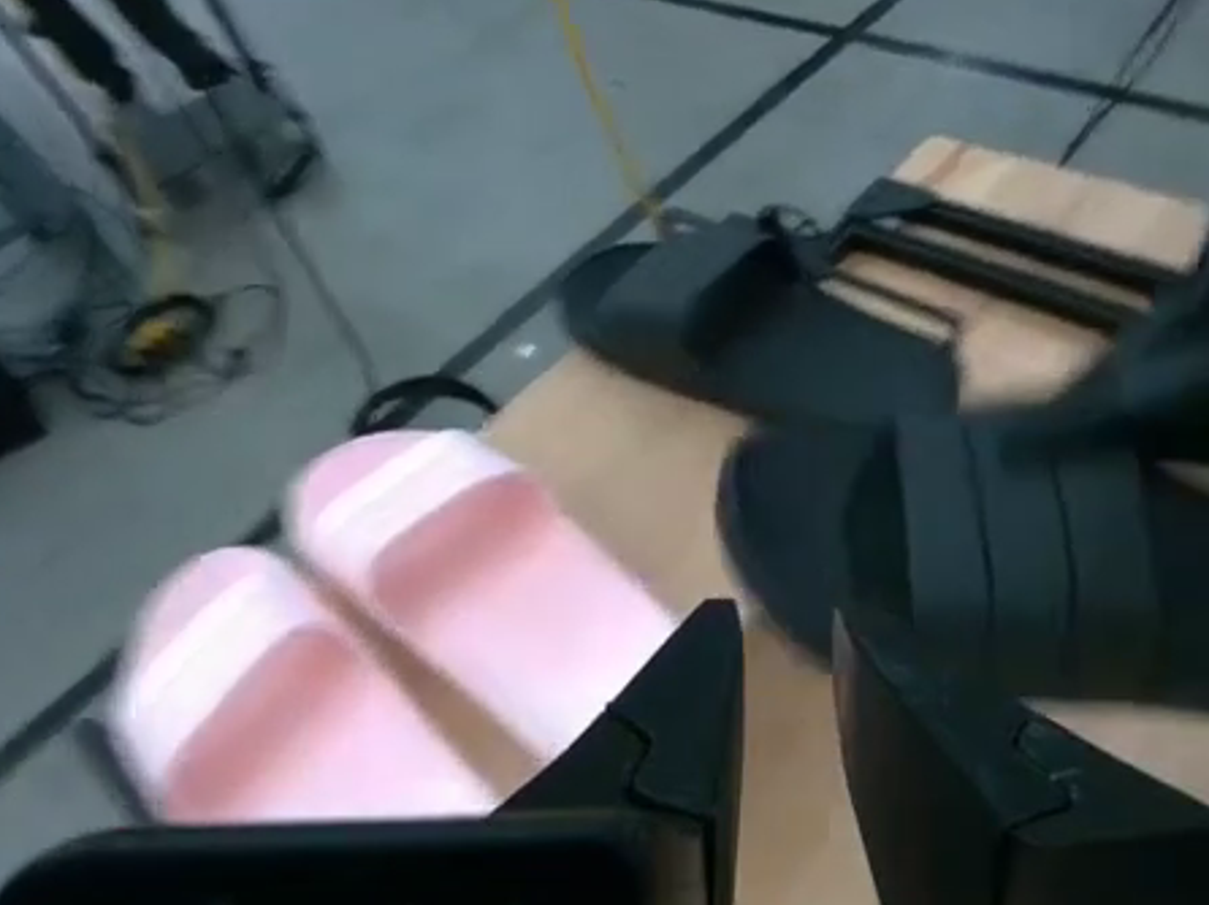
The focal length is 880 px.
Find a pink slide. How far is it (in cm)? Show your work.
Pixel: (443, 540)
Edges: (401, 646), (546, 492)
Apparent span = √((546 - 401)² + (646 - 492)²) = 212 px
Physical span ≈ 9.0 cm
Distance = focal length × physical span / apparent span = 880 × 9.0 / 212 = 37.4 cm
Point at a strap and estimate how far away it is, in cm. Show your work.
Pixel: (448, 464)
Edges: (323, 559), (481, 445)
Apparent span = √((481 - 323)² + (559 - 445)²) = 195 px
Physical span ≈ 8.5 cm
Distance = focal length × physical span / apparent span = 880 × 8.5 / 195 = 38.4 cm
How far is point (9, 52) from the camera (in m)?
2.310
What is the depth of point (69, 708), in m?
1.599
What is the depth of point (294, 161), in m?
2.662
